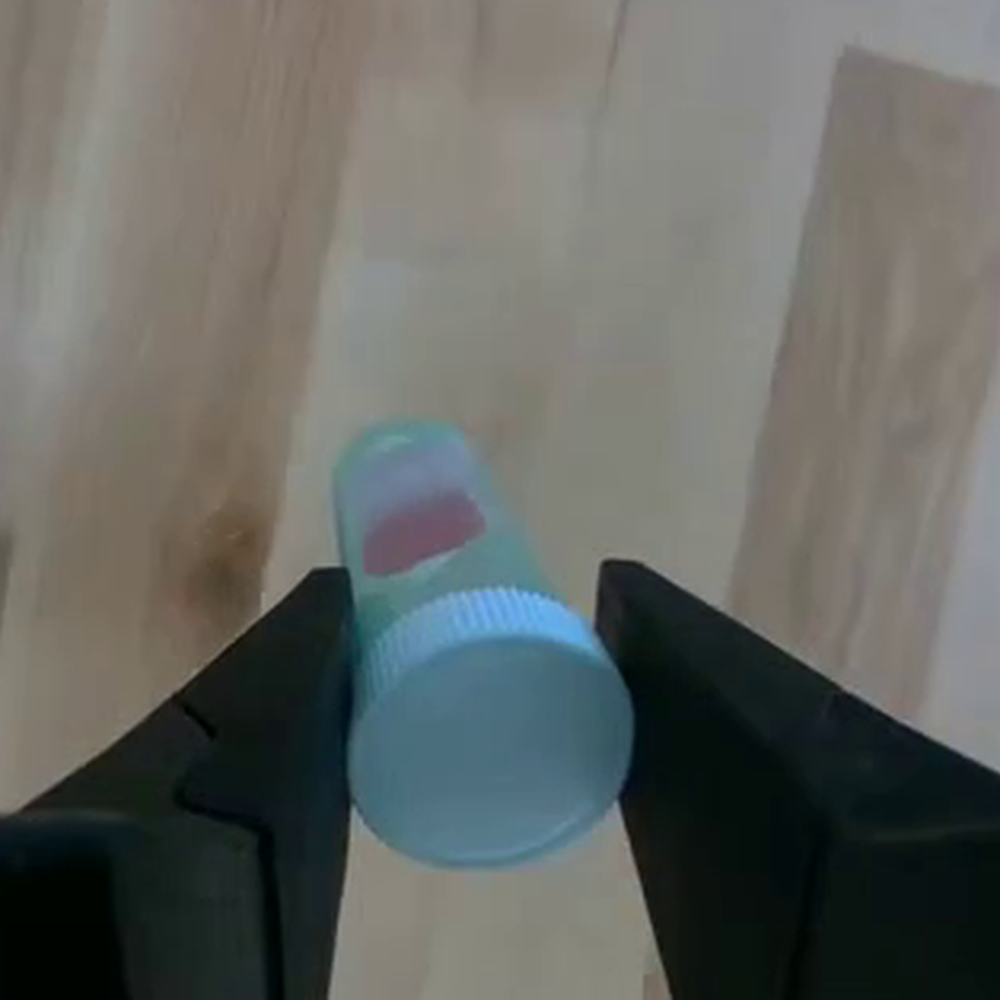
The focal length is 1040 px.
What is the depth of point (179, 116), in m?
0.18
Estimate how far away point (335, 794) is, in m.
0.09
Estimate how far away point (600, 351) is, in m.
0.19
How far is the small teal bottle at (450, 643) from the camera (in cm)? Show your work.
Physical size ≈ 2.0 cm
Edges: (358, 648), (590, 636)
Apparent size = √((590 - 358)² + (648 - 636)²) = 232 px
Depth = focal length × physical size / apparent size = 1040 × 2.0 / 232 = 9.0 cm
